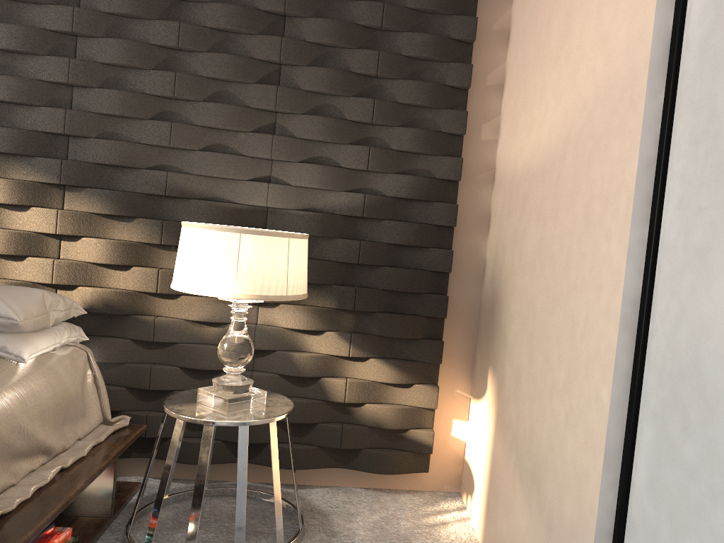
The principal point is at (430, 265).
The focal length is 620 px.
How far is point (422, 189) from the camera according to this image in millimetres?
2650

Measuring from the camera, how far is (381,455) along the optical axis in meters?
2.68

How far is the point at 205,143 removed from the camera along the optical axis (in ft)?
8.36

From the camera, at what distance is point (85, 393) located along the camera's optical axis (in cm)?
235

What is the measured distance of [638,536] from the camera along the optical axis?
1.26m

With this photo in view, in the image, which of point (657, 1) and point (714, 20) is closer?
point (714, 20)

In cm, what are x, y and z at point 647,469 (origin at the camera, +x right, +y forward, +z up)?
(44, 126, -41)

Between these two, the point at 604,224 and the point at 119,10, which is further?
the point at 119,10

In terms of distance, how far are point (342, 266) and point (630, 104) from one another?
1.55m

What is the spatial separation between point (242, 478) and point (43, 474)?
1.94 ft

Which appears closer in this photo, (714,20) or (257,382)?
(714,20)

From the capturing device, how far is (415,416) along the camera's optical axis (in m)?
2.72

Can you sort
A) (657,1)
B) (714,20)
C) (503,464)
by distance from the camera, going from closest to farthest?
(714,20)
(657,1)
(503,464)

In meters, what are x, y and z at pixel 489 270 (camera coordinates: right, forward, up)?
(0.25, 2.67, -0.02)

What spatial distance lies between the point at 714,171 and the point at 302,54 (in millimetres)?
1915

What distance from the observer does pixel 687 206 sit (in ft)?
3.94

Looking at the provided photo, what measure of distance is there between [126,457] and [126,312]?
60cm

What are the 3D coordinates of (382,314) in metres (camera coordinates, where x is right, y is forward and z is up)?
(-0.20, 2.67, -0.21)

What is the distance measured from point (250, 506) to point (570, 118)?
1.91 metres

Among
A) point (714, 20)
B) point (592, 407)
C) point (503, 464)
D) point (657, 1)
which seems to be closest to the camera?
point (714, 20)

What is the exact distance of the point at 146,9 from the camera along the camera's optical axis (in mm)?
2474

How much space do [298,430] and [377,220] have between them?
967 millimetres

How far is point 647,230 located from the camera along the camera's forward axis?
1.33 meters
